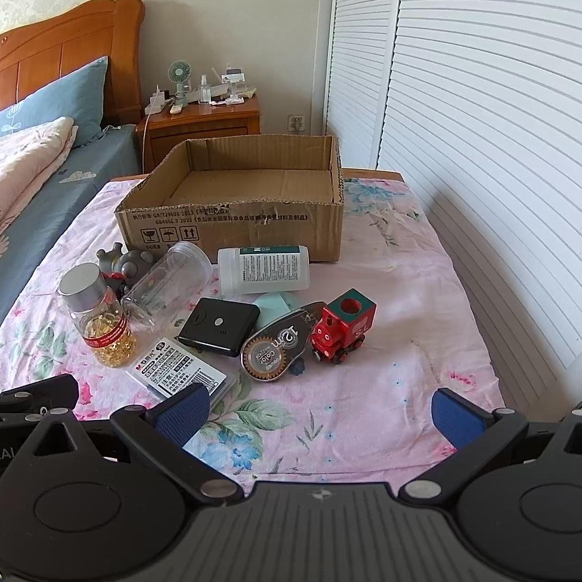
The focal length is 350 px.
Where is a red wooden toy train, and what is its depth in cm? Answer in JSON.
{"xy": [345, 322], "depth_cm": 26.8}
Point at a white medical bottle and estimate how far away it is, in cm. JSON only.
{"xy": [262, 269], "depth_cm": 30.8}
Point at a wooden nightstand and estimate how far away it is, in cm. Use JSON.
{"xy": [200, 120], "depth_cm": 107.4}
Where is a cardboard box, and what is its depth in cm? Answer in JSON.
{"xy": [254, 190], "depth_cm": 48.7}
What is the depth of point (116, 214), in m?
0.32
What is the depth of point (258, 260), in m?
0.31
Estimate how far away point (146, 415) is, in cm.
8.8
